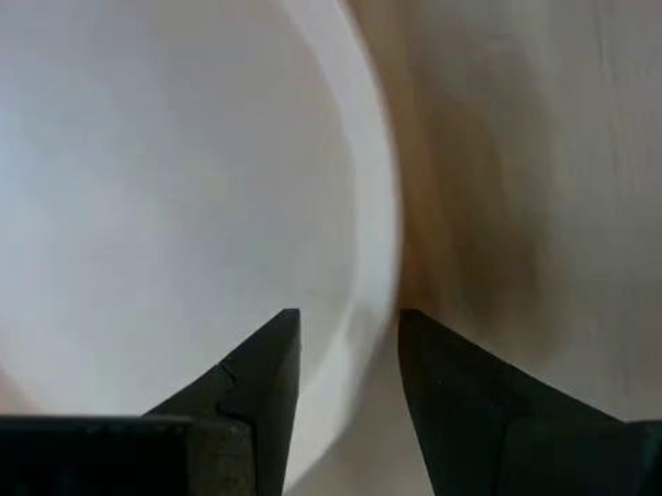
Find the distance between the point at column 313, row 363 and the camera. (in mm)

about 119 millimeters

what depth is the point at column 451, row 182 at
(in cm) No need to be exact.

about 10 centimeters

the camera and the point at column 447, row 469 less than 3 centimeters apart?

no

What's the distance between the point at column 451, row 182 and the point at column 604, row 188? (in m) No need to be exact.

about 0.03 meters

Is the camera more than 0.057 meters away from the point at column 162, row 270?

yes

